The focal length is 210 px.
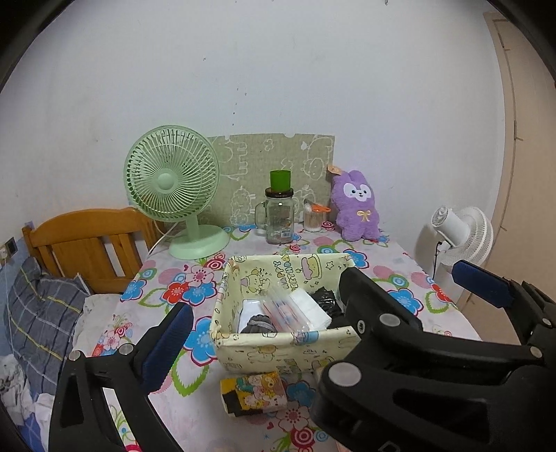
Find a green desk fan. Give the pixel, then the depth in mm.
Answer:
(174, 188), 380 mm

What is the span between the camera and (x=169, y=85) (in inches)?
17.24

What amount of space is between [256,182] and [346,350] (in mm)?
531

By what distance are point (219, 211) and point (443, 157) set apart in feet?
2.951

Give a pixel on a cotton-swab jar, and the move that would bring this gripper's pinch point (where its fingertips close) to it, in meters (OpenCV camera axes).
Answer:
[315,217], offset (0.101, -0.108, 0.479)

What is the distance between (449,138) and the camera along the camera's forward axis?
0.596m

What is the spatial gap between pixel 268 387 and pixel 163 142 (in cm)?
44.3

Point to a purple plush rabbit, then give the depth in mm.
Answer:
[356, 205], 567 mm

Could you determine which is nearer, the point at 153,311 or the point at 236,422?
the point at 236,422

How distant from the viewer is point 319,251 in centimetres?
53.4

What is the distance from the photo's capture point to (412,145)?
0.611 m

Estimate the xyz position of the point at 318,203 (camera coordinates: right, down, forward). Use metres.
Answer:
(0.123, -0.129, 0.681)

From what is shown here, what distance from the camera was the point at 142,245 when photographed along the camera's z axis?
658 mm

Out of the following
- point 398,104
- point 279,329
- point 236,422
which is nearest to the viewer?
point 236,422

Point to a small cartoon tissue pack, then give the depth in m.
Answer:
(254,390), 0.208 m

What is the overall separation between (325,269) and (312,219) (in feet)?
0.971

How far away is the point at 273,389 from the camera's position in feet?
0.691

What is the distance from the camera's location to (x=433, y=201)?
0.727 metres

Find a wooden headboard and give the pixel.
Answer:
[83,240]

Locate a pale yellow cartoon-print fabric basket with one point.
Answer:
[278, 348]

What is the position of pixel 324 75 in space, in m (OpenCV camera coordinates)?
(0.131, -0.498, 0.483)

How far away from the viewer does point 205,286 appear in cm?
41.6

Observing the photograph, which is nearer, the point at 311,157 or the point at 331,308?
the point at 331,308
